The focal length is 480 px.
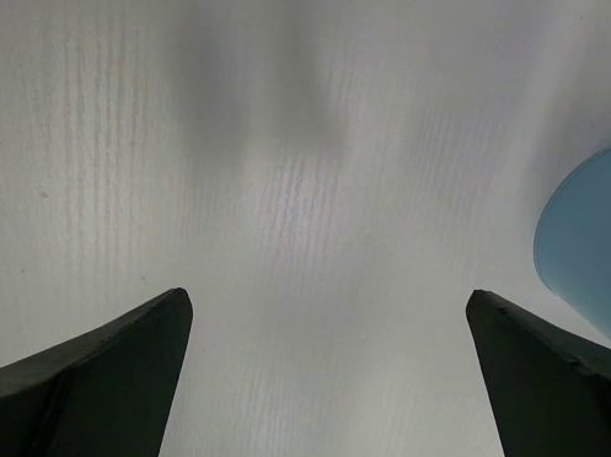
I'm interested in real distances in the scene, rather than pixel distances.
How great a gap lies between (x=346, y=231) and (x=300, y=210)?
0.088 feet

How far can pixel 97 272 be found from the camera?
0.763 feet

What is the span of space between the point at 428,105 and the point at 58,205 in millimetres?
173

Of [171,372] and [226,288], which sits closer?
[171,372]

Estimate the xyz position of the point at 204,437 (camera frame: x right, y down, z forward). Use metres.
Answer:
(-0.060, 0.126, 0.288)

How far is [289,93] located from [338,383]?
17.3 cm

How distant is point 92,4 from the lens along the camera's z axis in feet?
0.615

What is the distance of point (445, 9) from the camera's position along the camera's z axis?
0.208m

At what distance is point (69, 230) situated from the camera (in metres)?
0.222

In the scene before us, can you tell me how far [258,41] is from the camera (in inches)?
7.94

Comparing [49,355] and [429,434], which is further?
[429,434]

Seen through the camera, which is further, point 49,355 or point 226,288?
point 226,288

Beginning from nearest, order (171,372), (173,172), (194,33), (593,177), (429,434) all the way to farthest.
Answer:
1. (171,372)
2. (194,33)
3. (173,172)
4. (593,177)
5. (429,434)

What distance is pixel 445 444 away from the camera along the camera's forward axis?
33.0 centimetres

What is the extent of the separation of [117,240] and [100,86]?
0.226ft

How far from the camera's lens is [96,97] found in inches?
7.92

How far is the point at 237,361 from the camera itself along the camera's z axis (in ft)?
0.881

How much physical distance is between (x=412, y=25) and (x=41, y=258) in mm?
197

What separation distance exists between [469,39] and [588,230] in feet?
0.368

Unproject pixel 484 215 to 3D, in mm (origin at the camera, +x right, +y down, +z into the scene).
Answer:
(98, -7, 255)

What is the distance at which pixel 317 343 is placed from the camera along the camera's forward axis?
273mm

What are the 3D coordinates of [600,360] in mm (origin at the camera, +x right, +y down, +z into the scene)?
(56, 25, 86)

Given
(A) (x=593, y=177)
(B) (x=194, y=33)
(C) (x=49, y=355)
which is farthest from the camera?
(A) (x=593, y=177)
